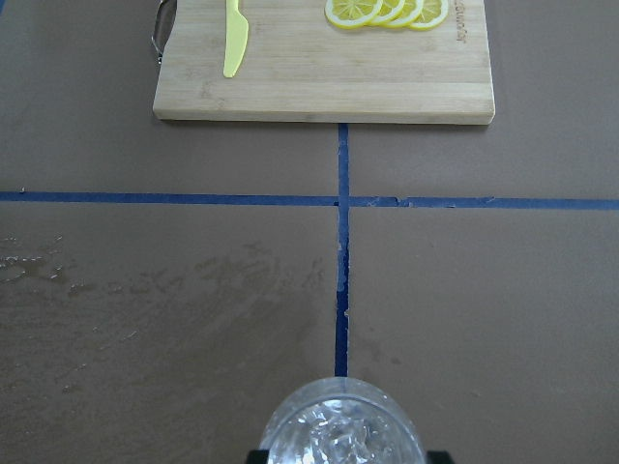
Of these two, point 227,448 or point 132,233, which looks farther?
point 132,233

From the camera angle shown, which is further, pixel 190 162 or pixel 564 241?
pixel 190 162

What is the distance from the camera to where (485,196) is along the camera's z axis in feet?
1.34

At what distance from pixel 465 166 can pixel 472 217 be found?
5.2 centimetres

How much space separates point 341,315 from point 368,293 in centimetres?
3.0

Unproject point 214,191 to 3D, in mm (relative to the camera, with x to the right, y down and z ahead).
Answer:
(-91, -37, 424)

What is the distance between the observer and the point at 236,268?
398 mm

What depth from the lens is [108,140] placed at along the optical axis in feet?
1.47

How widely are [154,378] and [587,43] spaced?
530 millimetres

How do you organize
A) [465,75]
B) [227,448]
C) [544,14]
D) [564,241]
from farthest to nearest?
[544,14]
[465,75]
[564,241]
[227,448]

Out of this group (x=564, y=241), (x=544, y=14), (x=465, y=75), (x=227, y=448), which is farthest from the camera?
(x=544, y=14)

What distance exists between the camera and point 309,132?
440 millimetres

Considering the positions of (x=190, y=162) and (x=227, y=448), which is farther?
(x=190, y=162)

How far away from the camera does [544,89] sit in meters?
0.45

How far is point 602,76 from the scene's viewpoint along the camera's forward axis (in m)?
0.45

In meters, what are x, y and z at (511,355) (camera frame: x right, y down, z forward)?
(0.163, 0.101, 0.363)

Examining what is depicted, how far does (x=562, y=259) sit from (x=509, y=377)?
0.11 m

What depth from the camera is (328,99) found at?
433 millimetres

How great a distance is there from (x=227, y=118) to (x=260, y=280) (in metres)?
0.17

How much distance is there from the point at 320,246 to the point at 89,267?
0.21 m

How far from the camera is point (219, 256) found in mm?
402

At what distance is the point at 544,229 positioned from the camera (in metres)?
0.40

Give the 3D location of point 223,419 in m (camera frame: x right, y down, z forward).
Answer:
(-0.069, 0.151, 0.357)
